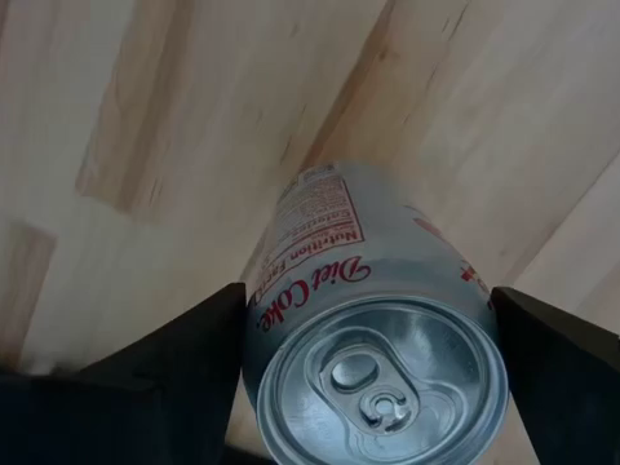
- I'm checking: the Diet Coke can located at 371,349 further than 200 mm from the camera?
- no
- depth of the spot at pixel 450,153
A rough figure will do.
- around 206 mm
- Looking at this photo, what's the depth of the spot at pixel 227,386? A rough figure will do.
- around 90 mm
